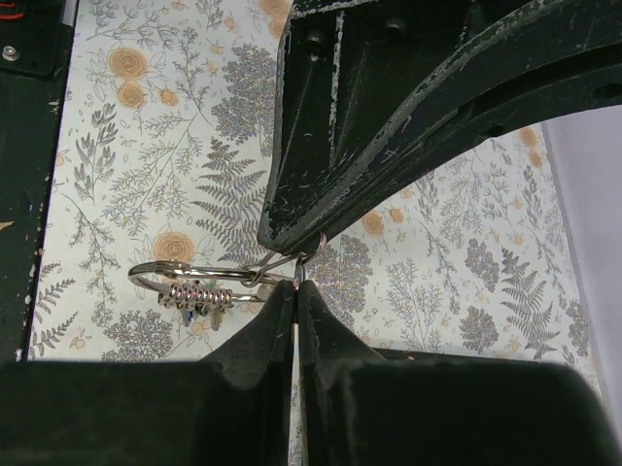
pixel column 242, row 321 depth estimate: 42.0 cm
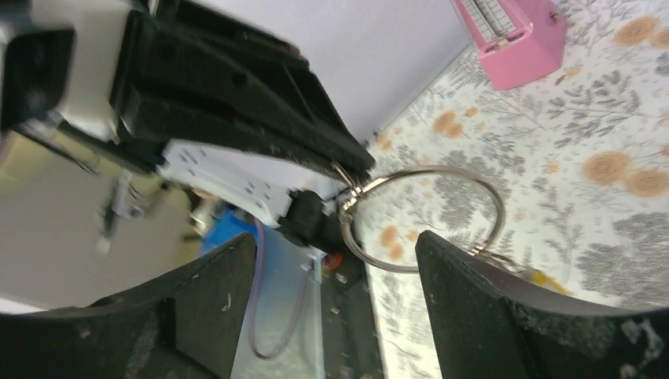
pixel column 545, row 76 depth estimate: 46.3 cm
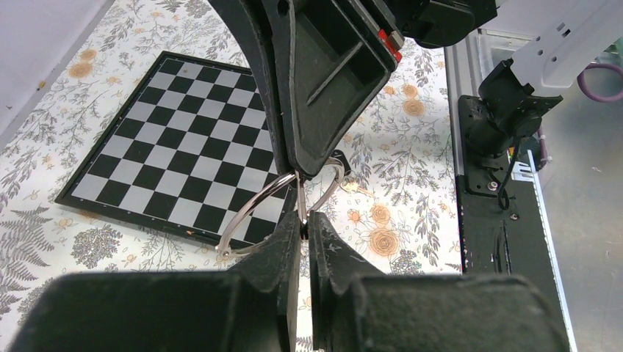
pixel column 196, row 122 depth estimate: 49.9 cm
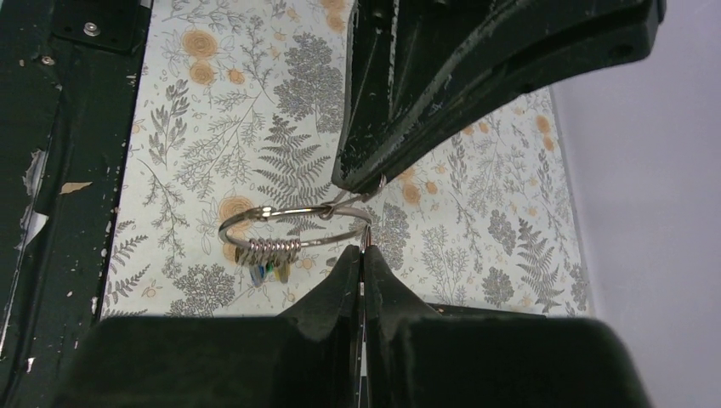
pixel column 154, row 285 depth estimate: 35.9 cm
